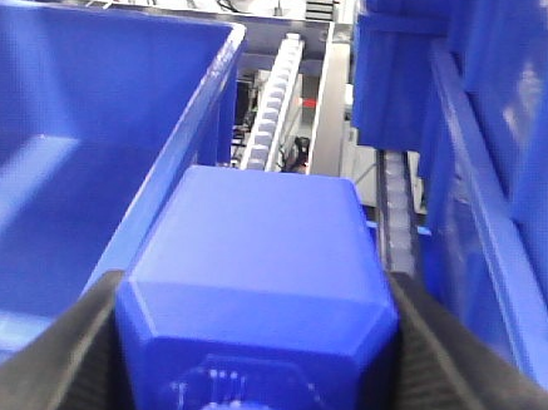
**Would you say the point at (212, 73) sits under 100cm away from the camera?
Options: No | Yes**
Yes

**Are the camera and the point at (221, 273) separated by more than 6cm?
Options: No | Yes**
Yes

**Estimate how far from the lens the point at (400, 334) is.
Options: 6.3cm | 9.8cm**
9.8cm

**Work out how far the point at (268, 322) is from the camera's viewpoint.
Options: 33.7cm | 9.0cm | 17.4cm**
9.0cm

**What depth would a depth sensor at the camera report for the point at (517, 301)?
Options: 8.4cm | 33.3cm | 66.5cm | 16.7cm**
33.3cm

**Estimate the distance from the camera to the point at (218, 330).
Options: 13.2cm | 8.9cm**
8.9cm

**Where along the depth axis is the point at (31, 251), counting from the camera?
Options: 147.7cm | 92.9cm | 58.4cm | 36.8cm**
58.4cm

